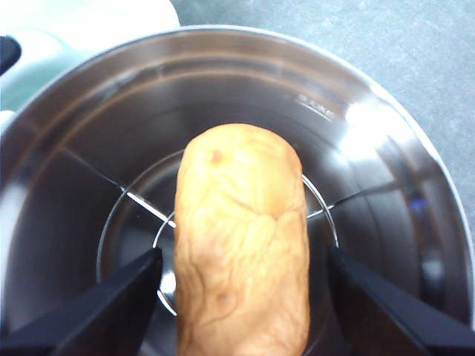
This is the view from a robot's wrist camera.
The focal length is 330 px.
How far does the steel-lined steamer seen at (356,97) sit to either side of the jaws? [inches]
Right: 1.4 inches.
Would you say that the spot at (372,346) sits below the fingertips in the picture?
Yes.
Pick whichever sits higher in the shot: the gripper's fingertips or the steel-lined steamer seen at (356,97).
The steel-lined steamer seen at (356,97).
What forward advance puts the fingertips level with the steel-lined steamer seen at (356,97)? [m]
About 0.009 metres.
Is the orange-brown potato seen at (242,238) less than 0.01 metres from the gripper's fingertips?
No.
